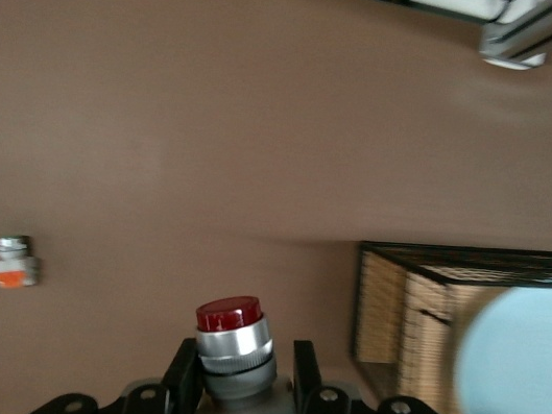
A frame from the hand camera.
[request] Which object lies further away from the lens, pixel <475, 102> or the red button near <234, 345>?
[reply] Probably pixel <475, 102>.
